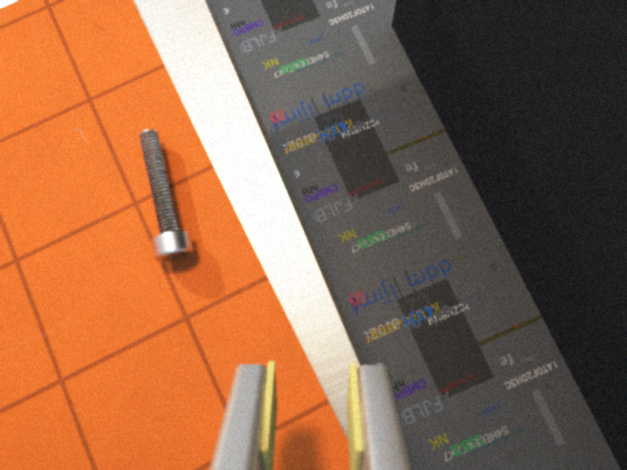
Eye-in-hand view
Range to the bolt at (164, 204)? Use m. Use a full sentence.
The bolt at (164, 204) lies at roughly 0.157 m from the camera.
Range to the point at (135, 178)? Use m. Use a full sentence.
The point at (135, 178) lies at roughly 0.168 m from the camera.
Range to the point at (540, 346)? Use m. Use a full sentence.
The point at (540, 346) lies at roughly 0.894 m from the camera.
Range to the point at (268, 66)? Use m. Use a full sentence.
The point at (268, 66) lies at roughly 1.029 m from the camera.
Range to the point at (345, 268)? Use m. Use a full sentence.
The point at (345, 268) lies at roughly 0.934 m from the camera.
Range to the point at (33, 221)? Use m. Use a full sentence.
The point at (33, 221) lies at roughly 0.166 m from the camera.
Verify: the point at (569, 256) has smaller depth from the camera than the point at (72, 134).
no
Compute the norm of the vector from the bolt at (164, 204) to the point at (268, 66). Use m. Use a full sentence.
The actual distance between the bolt at (164, 204) and the point at (268, 66) is close to 0.929 m.
